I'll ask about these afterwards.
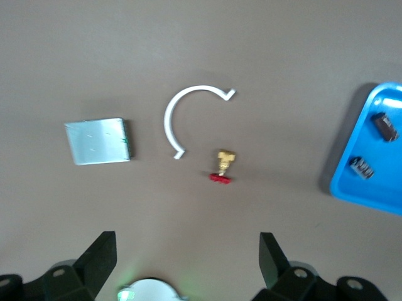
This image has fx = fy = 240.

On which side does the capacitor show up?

right

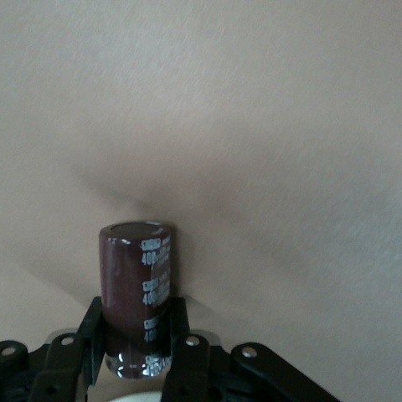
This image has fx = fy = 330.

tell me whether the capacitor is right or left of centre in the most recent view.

left

